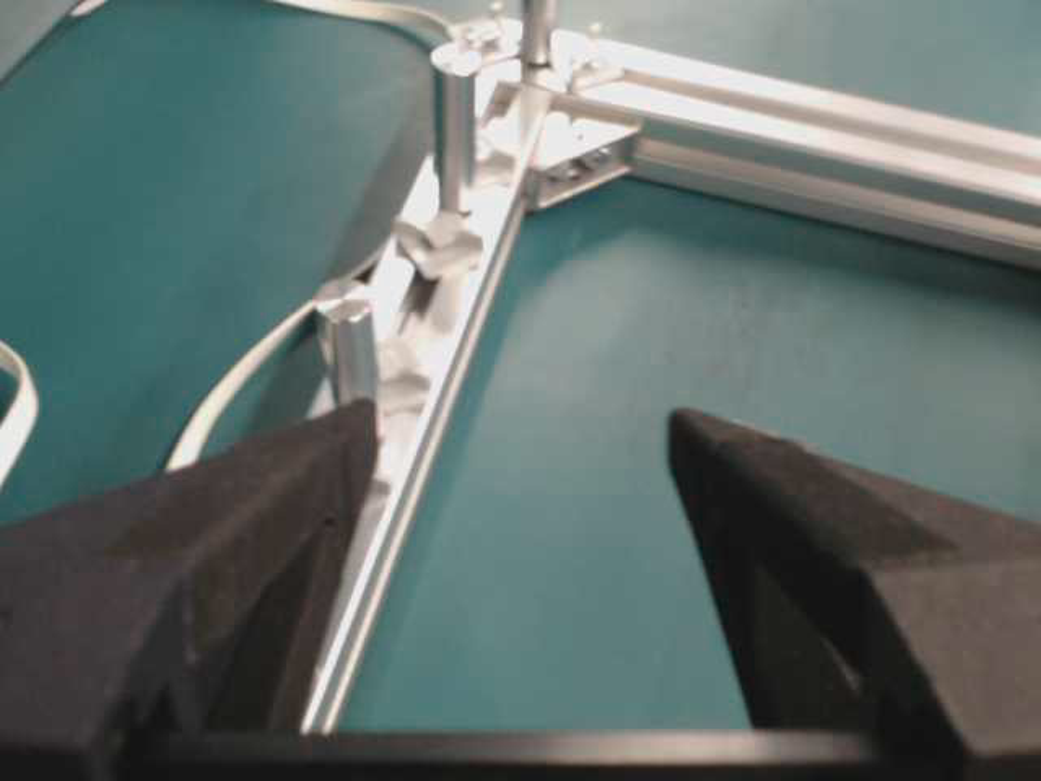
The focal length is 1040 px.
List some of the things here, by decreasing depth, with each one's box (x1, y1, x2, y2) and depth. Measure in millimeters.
1. silver metal peg: [522, 0, 558, 67]; 328 mm
2. white flat cable: [166, 299, 316, 472]; 282 mm
3. silver metal peg: [431, 42, 481, 213]; 258 mm
4. silver metal peg: [317, 283, 379, 405]; 217 mm

